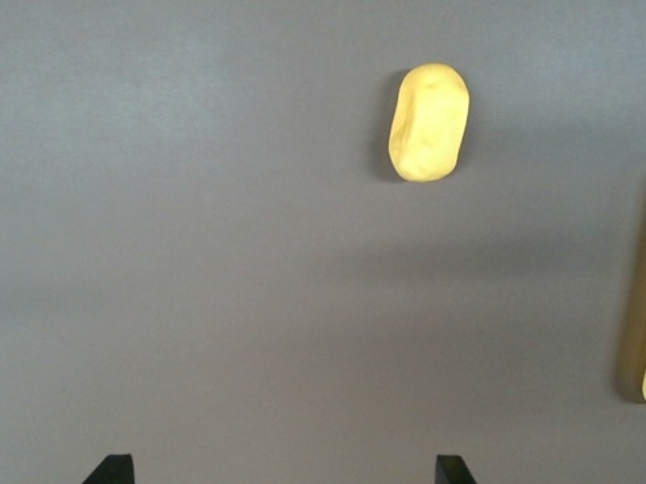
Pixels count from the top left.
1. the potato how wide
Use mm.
55 mm
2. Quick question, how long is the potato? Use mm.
88 mm
